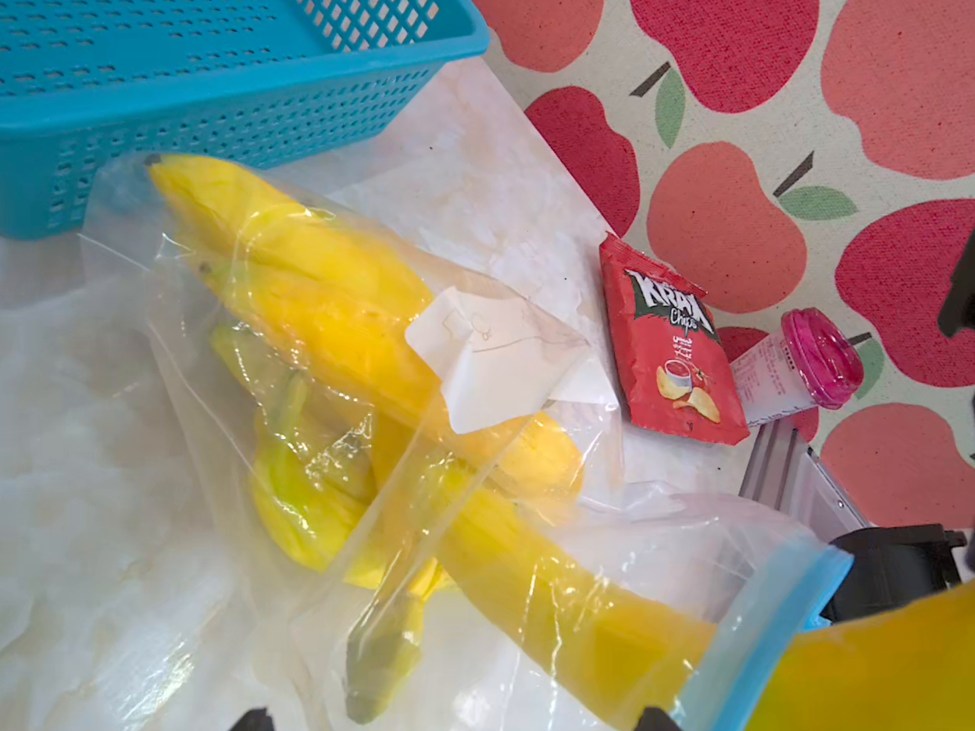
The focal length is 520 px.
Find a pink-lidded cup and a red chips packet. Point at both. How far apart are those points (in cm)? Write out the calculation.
Pink-lidded cup: at (798, 372), depth ≈ 48.6 cm
Red chips packet: at (668, 352), depth ≈ 49.6 cm
Offset in the image plane ≈ 11.8 cm
Depth offset = 49.6 − 48.6 = 1.0 cm
Total distance = √(offset in the image plane² + depth offset²) = √(11.8² + 1.0²) = 11.8 cm
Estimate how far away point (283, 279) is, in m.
0.193
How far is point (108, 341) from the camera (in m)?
0.260
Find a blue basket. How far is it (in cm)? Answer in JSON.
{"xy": [33, 76], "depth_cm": 28.8}
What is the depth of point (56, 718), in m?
0.198
